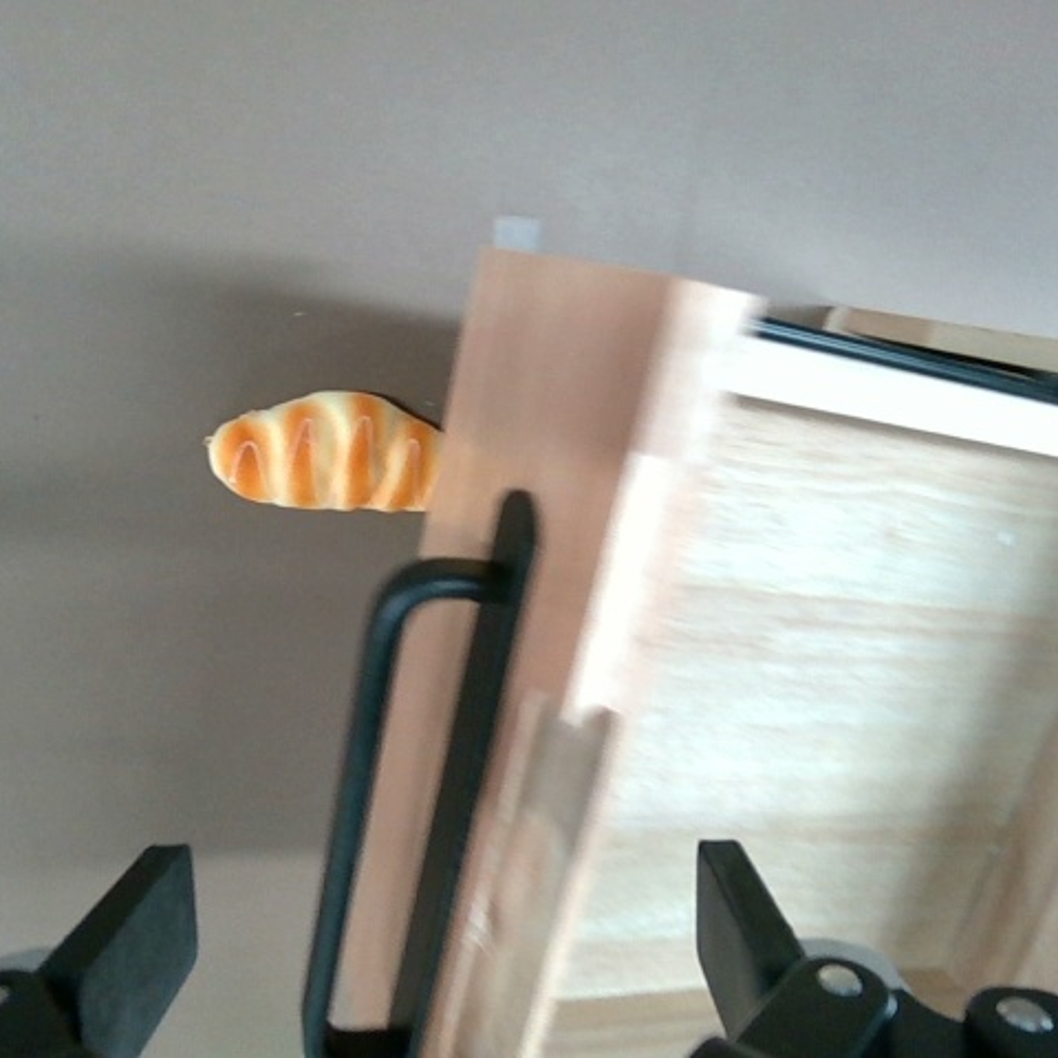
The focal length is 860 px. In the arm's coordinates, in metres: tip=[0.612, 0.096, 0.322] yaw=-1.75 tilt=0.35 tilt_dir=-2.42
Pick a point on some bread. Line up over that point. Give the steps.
Bread: at (329, 452)
Where the gripper would land: (388, 668)
Offset right in the picture ≈ 0.008 m, ignoring height (the point only appears left of the landing spot because of the viewpoint)
Offset up in the picture ≈ -0.008 m, ignoring height (the point only appears above the landing spot because of the viewpoint)
Picture right, in the arm's axes = (cos(yaw), sin(yaw)) = (cos(-1.75), sin(-1.75)) = (-0.178, -0.984)
Picture up, in the arm's axes = (-sin(yaw), cos(yaw)) = (0.984, -0.178)
Move = offset right × picture right + offset up × picture up = 0.008 × (-0.178, -0.984) + (-0.008) × (0.984, -0.178) = (-0.009, -0.006) m
Target = tip + move = (0.612, 0.096) + (-0.009, -0.006) = (0.603, 0.090) m
Length of the move = √((-0.009)² + (-0.006)²) = 0.011 m
Lined up before the move (within 0.02 m)? 0.011 < 0.02, so yes
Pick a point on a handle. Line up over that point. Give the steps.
Handle: at (452, 858)
Where the gripper would land: (388, 668)
Offset right in the picture ≈ 0.011 m
Offset up in the picture ≈ -0.052 m
Picture right, in the arm's axes = (cos(yaw), sin(yaw)) = (cos(-1.75), sin(-1.75)) = (-0.178, -0.984)
Picture up, in the arm's axes = (-sin(yaw), cos(yaw)) = (0.984, -0.178)
Move = offset right × picture right + offset up × picture up = 0.011 × (-0.178, -0.984) + (-0.052) × (0.984, -0.178) = (-0.053, -0.002) m
Target = tip + move = (0.612, 0.096) + (-0.053, -0.002) = (0.559, 0.094) m
Length of the move = √((-0.053)² + (-0.002)²) = 0.053 m
Lined up before the move (within 0.02 m)? 0.053 ≥ 0.02, so no
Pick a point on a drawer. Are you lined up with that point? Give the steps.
Drawer: at (549, 574)
Where the gripper would land: (388, 668)
Offset right in the picture ≈ 0.035 m
Offset up in the picture ≈ 0.029 m
Picture right, in the arm's axes = (cos(yaw), sin(yaw)) = (cos(-1.75), sin(-1.75)) = (-0.178, -0.984)
Picture up, in the arm's axes = (-sin(yaw), cos(yaw)) = (0.984, -0.178)
Move = offset right × picture right + offset up × picture up = 0.035 × (-0.178, -0.984) + 0.029 × (0.984, -0.178) = (0.022, -0.040) m
Target = tip + move = (0.612, 0.096) + (0.022, -0.040) = (0.634, 0.056) m
Length of the move = √(0.022² + (-0.040)²) = 0.046 m
Lined up (within 0.02 m)? 0.046 ≥ 0.02, so no
